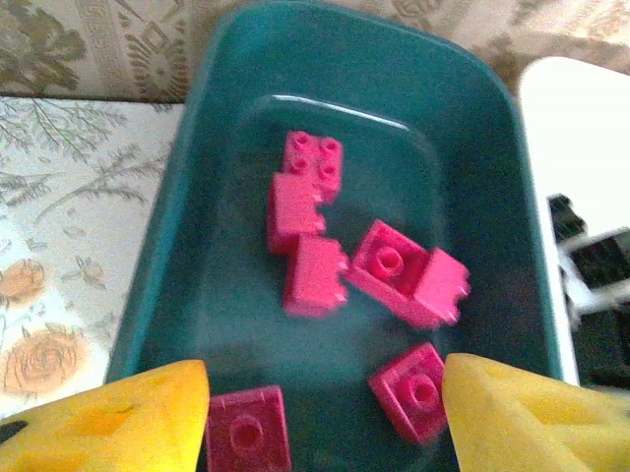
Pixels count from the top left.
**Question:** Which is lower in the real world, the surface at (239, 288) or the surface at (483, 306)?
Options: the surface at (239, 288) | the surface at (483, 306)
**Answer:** the surface at (239, 288)

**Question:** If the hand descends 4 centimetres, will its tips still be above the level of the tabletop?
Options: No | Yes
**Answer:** Yes

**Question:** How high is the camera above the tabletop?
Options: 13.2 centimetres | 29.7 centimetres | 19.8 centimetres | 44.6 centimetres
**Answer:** 19.8 centimetres

